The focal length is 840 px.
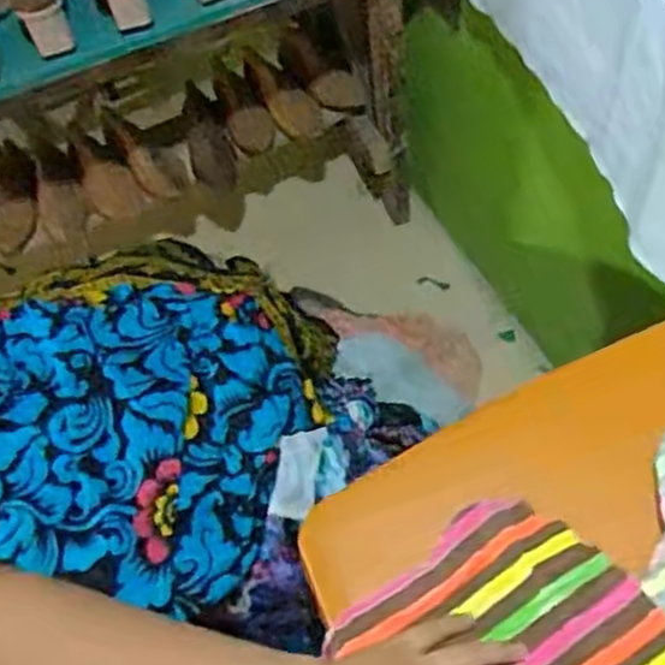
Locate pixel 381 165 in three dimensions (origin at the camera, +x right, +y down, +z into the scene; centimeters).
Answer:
(9.2, -31.1, 154.8)

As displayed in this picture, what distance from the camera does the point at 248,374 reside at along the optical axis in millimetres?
798

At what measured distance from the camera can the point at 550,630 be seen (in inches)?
20.99

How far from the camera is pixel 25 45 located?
3.561 feet

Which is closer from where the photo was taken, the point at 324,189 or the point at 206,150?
the point at 206,150

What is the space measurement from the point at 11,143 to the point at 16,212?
17.2cm

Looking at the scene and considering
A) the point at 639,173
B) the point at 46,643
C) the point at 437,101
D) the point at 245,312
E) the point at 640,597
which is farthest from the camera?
the point at 437,101

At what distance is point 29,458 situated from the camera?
2.458 feet

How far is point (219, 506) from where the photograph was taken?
2.450 feet

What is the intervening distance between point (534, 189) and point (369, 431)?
724 millimetres

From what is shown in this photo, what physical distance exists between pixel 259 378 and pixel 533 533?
0.324 m

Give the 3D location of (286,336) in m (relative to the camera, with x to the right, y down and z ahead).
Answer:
(-0.049, 0.004, 0.921)

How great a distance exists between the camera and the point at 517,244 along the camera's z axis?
1.558m

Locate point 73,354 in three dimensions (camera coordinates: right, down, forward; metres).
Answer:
(-0.239, 0.020, 0.798)

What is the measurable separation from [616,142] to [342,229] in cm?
93.2

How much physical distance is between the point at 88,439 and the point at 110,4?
59.6 centimetres

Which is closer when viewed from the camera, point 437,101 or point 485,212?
point 437,101

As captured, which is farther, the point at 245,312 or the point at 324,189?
the point at 324,189

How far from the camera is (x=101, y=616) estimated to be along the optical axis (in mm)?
425

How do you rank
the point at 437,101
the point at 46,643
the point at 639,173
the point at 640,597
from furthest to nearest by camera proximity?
1. the point at 437,101
2. the point at 639,173
3. the point at 640,597
4. the point at 46,643

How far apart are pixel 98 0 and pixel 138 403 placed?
60.3 cm

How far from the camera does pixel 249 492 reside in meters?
0.758

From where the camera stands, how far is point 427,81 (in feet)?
4.368
